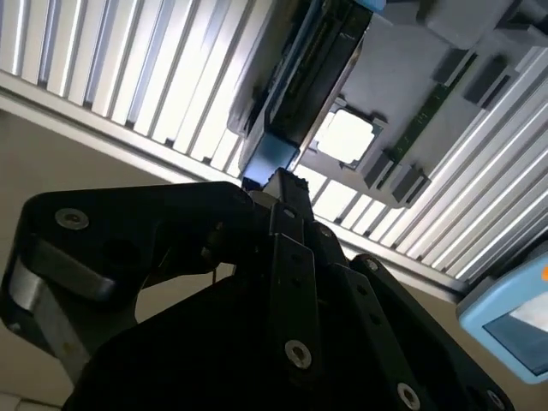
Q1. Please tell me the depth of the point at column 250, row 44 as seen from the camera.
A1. Looks like 11.3 in.

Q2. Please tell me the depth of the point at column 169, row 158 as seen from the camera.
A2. Looks like 13.5 in.

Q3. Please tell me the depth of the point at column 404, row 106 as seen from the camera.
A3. Looks like 12.2 in.

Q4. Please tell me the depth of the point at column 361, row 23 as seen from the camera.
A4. Looks like 5.7 in.

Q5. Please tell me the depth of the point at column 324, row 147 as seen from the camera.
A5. Looks like 12.3 in.

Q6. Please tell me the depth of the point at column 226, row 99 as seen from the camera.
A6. Looks like 12.3 in.

